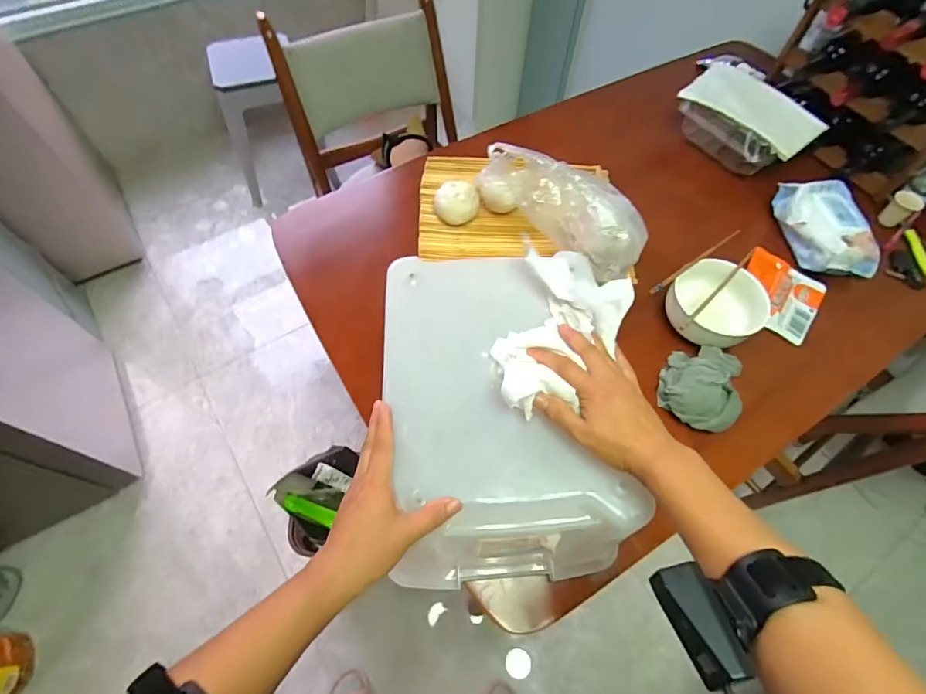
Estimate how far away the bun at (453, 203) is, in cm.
84.6
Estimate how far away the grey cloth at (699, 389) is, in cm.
69.2
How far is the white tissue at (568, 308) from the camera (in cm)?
48.8
